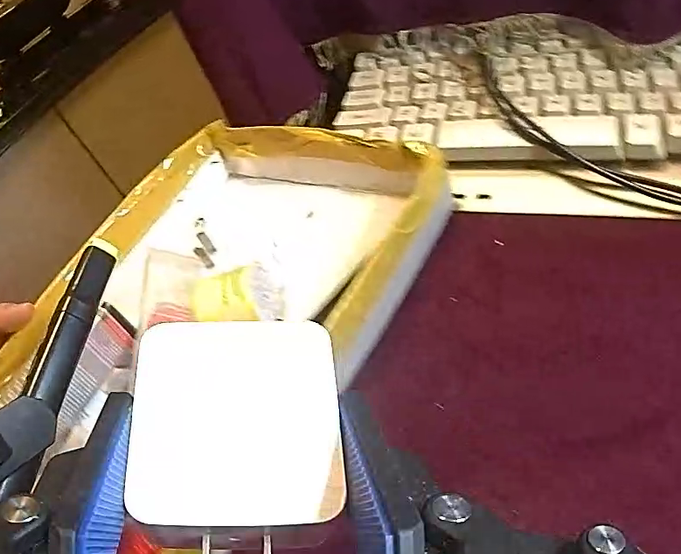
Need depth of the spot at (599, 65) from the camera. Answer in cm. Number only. 26.5
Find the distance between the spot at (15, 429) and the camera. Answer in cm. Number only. 14.0
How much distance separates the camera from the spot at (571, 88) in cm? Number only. 26.7
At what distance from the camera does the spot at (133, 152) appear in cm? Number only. 99.7
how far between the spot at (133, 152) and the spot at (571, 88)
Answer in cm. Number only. 91.9
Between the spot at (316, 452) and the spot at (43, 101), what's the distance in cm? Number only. 95.8
